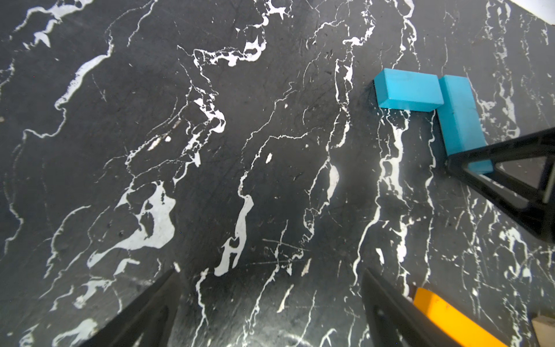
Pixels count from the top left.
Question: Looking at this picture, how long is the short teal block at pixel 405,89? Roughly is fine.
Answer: roughly 63 mm

